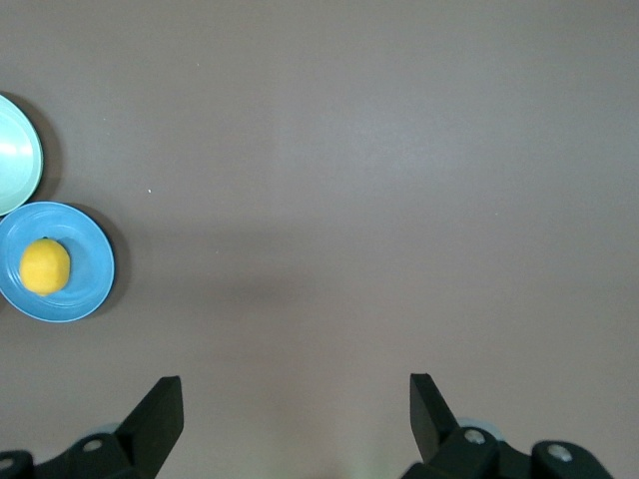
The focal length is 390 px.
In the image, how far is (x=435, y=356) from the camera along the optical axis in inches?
25.99

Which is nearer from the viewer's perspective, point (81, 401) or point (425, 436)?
point (425, 436)

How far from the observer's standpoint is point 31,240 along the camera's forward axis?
0.622 metres

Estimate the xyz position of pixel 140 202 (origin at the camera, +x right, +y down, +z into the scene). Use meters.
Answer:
(-0.293, -0.063, 0.621)

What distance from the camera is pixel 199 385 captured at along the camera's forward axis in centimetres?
67.3

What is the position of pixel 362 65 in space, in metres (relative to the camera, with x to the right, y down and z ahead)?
(0.062, -0.266, 0.582)

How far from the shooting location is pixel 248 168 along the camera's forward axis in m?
0.610

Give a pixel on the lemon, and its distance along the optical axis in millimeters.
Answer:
(45, 266), 579 millimeters

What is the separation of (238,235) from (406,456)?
0.498 meters

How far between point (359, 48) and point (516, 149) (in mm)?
288

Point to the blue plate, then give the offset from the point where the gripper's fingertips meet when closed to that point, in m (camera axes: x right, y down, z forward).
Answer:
(92, 271), offset (-0.367, -0.009, 0.466)

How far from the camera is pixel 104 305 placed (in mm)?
651

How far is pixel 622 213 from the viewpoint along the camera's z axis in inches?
24.24

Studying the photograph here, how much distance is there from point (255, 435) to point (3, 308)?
0.486 m

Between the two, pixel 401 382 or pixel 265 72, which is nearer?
pixel 265 72

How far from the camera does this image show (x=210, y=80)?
0.588m

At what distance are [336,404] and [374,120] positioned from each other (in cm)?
48.4

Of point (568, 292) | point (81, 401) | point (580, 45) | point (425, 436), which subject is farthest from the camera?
point (81, 401)

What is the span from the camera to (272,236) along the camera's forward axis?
0.628 meters
